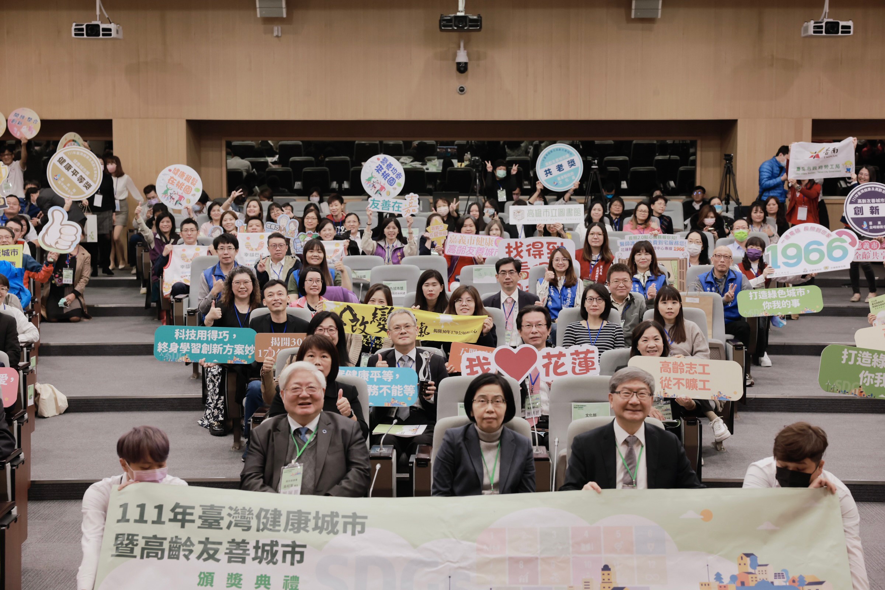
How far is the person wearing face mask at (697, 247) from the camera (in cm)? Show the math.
Opposite edges: (696, 230), (699, 264)
True span: about 30.7 cm
Span in pixels = sqrt((699 - 696)^2 + (264 - 230)^2) = 34 px
Focal length: about 860 px
Distance = focal length * true span / span in pixels = 860 * 30.7 / 34 = 776.5 cm
